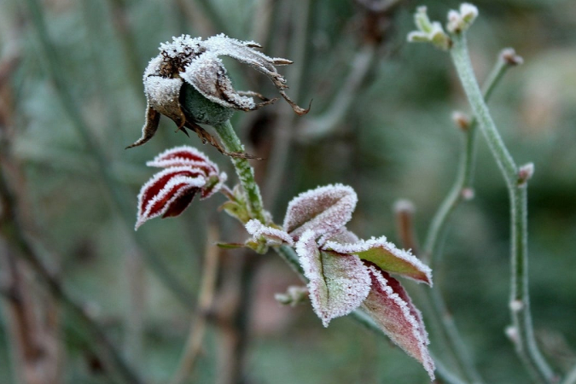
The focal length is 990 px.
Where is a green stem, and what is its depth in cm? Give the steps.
Position in the image: (242, 170)
Edge pixels: (224, 122), (264, 223)
Span in the image = √((264 - 224)² + (223 - 122)²) = 109 px
Physical span ≈ 2.5 cm
Depth = focal length · physical span / span in the image = 990 · 2.5 / 109 = 22.7 cm
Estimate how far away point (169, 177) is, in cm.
24.6
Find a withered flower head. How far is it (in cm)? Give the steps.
Position in the image: (206, 80)
Edge pixels: (146, 96), (291, 63)
Span in the image = √((291 - 146)² + (96 - 63)²) = 149 px
Physical span ≈ 3.4 cm
Depth = focal length · physical span / span in the image = 990 · 3.4 / 149 = 22.6 cm
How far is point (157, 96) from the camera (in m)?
0.222
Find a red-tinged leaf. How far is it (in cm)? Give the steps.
Position in the image: (398, 317)
Edge pixels: (368, 267), (434, 379)
Span in the image = √((434 - 368)² + (379 - 267)²) = 130 px
Physical span ≈ 3.0 cm
Depth = focal length · physical span / span in the image = 990 · 3.0 / 130 = 22.8 cm
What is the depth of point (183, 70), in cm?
22.7
